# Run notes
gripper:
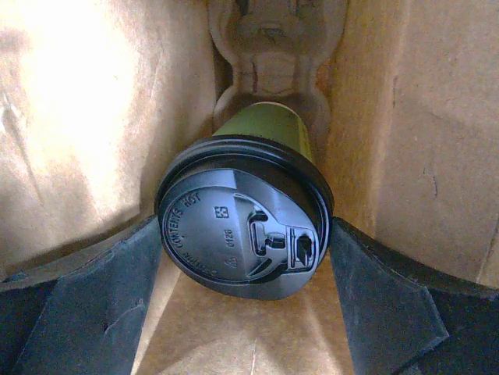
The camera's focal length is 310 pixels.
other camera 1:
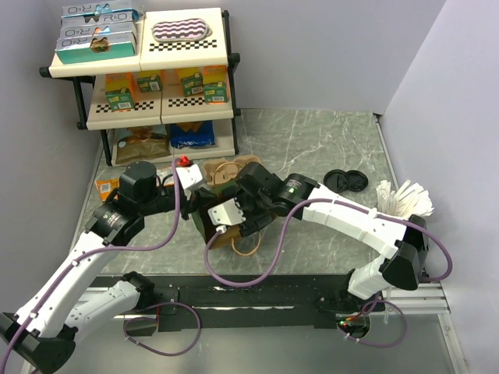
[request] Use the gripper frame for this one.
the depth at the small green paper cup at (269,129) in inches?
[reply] Close to 6.1in.
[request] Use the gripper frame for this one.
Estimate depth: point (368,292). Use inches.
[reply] Around 3.6in.
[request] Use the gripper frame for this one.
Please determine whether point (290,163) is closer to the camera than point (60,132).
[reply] no
